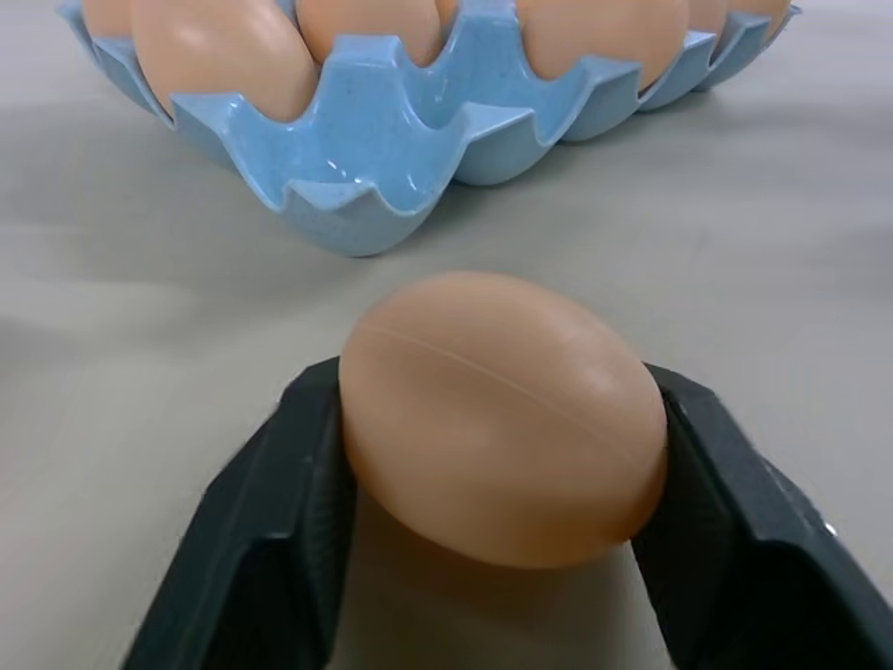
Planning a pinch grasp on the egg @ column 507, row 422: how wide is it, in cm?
about 4.3 cm

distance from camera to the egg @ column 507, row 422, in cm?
about 6.8 cm

